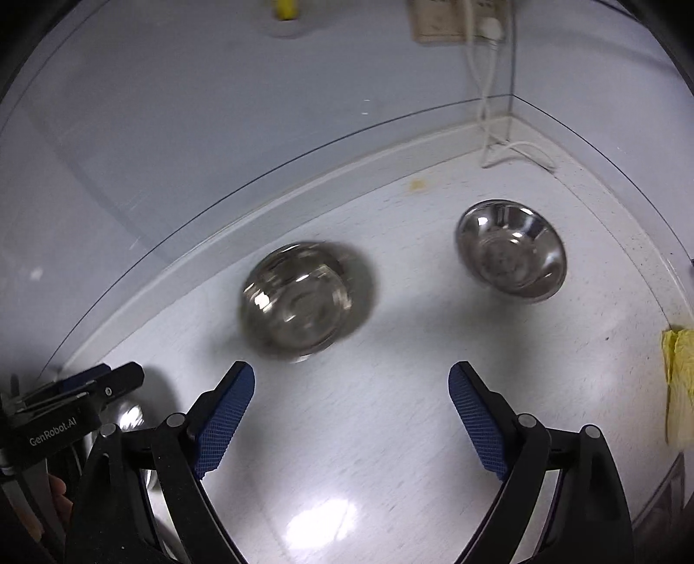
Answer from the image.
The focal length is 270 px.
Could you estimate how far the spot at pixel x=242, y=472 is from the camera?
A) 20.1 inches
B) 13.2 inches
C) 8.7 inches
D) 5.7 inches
C
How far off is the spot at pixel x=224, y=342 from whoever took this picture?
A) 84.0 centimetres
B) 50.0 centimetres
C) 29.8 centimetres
C
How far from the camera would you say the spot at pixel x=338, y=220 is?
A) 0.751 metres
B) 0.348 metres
B
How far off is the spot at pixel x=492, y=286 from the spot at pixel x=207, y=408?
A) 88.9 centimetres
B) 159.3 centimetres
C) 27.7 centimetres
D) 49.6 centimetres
C
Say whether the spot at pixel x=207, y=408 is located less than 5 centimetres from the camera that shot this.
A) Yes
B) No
B
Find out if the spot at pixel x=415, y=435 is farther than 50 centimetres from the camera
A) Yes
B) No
B
